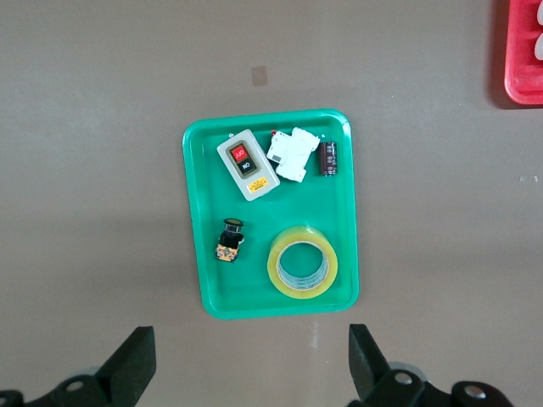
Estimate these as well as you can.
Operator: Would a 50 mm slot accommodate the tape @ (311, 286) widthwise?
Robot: No
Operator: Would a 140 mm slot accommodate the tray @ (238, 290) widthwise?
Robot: No
